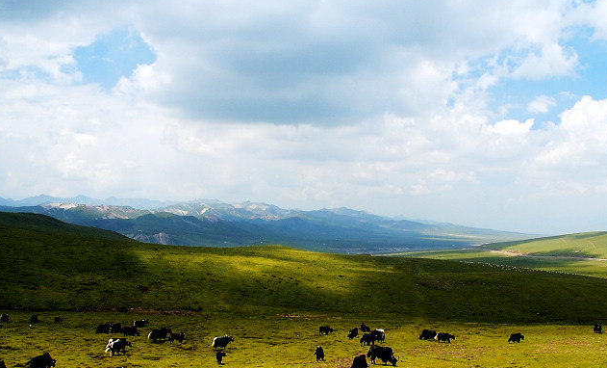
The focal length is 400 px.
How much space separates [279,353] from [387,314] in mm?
34731

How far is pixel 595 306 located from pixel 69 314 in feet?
303

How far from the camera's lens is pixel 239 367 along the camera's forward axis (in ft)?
112

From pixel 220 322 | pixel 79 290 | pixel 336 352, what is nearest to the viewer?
pixel 336 352

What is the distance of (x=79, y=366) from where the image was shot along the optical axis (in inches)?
1272

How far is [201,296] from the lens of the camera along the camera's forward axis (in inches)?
2821

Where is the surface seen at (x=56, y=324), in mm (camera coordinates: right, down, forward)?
(-28967, 16716, 48973)

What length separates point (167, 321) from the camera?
55.6 meters

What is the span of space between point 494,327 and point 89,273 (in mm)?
71425

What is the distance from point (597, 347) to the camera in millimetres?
41325

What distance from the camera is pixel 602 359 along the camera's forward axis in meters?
34.9

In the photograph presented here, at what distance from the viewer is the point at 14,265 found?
74.6 m

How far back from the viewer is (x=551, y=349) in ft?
135

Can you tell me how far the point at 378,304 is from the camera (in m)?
75.6

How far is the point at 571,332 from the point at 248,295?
52.4 meters

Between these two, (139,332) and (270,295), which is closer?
(139,332)

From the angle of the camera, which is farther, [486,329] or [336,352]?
[486,329]

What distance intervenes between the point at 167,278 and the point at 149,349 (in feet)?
131

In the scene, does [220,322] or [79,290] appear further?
[79,290]

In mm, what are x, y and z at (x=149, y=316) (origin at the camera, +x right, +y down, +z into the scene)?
(-22051, 19381, 59155)

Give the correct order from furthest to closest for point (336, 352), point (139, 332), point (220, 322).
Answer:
point (220, 322) → point (139, 332) → point (336, 352)

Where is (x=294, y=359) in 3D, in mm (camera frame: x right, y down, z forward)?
(-701, 16785, 37698)

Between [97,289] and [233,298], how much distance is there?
22.4 metres
